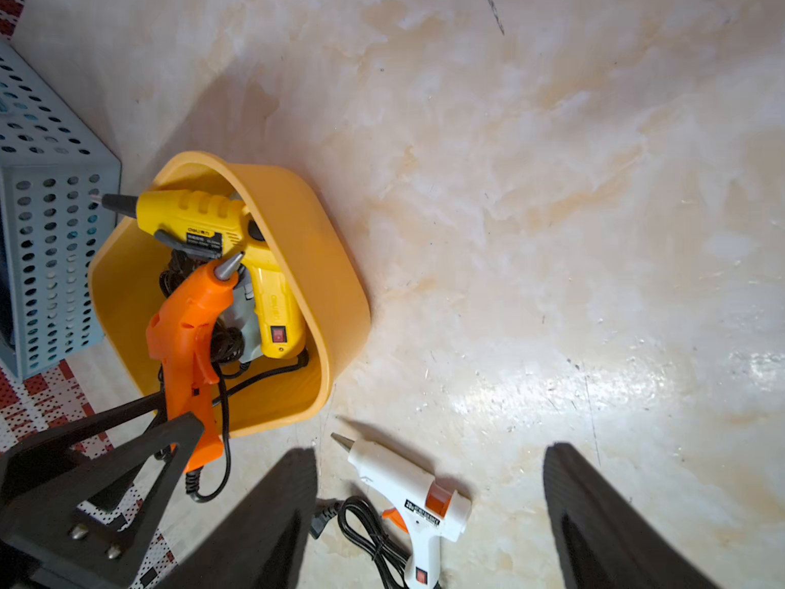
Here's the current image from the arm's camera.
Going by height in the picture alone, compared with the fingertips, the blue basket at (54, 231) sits higher.
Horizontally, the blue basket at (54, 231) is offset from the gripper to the left.
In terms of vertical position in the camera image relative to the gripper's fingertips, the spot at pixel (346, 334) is further up.
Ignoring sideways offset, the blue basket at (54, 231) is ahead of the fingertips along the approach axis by 23 centimetres.
